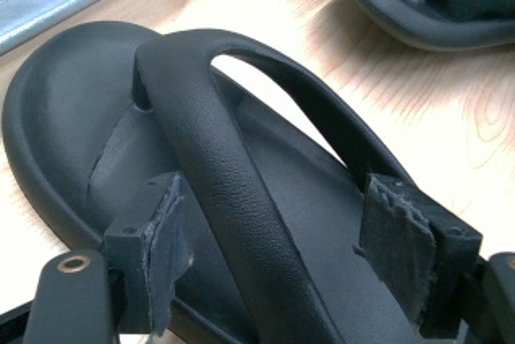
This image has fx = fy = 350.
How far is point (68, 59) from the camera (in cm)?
17.0
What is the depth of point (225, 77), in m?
0.184
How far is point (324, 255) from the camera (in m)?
0.156
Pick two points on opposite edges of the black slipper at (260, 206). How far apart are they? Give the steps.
True span ≈ 11.2 cm
Edges: (172, 315), (344, 104)
Span in the image = √((344 - 172)² + (315 - 104)²) = 272 px
